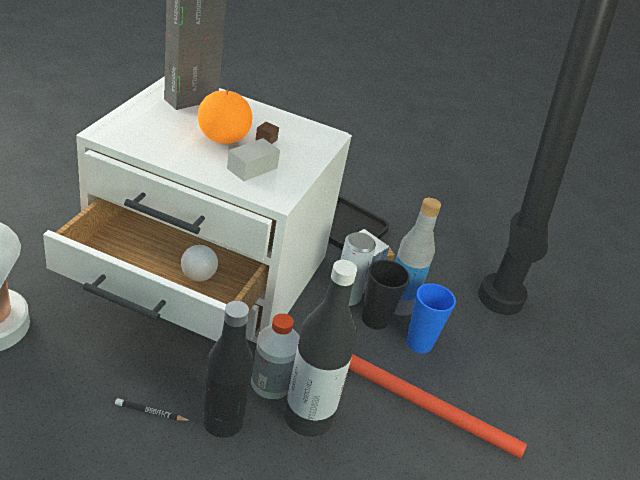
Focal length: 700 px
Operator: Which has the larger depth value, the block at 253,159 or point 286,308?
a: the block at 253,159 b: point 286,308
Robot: b: point 286,308
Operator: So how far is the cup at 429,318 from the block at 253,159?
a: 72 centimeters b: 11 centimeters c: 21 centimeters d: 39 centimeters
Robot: d: 39 centimeters
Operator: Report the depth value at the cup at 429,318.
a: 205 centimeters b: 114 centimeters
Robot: b: 114 centimeters
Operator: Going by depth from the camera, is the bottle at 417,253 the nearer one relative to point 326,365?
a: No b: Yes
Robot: a: No
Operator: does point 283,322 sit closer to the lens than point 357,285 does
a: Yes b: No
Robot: a: Yes
